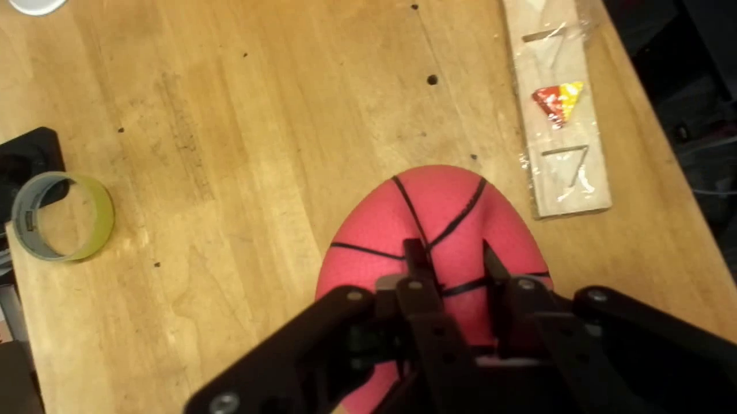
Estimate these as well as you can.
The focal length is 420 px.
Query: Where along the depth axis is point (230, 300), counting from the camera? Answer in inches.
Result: ~14.9 inches
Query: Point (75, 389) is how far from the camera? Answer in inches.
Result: ~15.5 inches
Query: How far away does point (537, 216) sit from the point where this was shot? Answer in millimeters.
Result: ~337 millimeters
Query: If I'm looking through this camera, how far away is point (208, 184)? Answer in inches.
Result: ~15.5 inches
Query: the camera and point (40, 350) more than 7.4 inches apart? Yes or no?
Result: yes
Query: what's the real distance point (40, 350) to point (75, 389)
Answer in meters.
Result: ~0.053 meters
